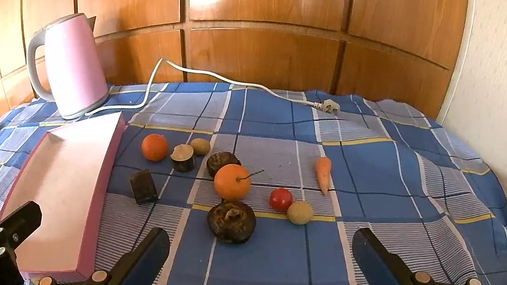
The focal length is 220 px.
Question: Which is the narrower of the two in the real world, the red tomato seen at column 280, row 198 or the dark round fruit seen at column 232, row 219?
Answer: red tomato

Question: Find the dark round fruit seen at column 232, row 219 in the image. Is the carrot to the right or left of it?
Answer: right

